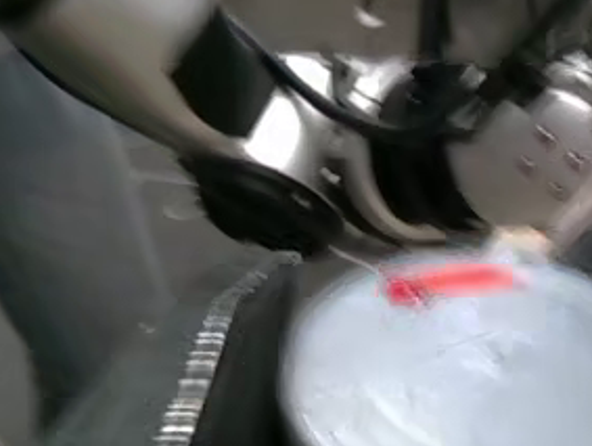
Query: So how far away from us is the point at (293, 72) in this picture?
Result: 32.3 cm
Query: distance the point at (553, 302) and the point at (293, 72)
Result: 23.6 cm
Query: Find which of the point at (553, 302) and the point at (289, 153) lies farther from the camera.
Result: the point at (289, 153)
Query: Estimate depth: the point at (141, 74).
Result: 30.1 cm
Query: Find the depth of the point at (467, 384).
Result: 8.5 cm
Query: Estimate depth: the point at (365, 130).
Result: 30.0 cm
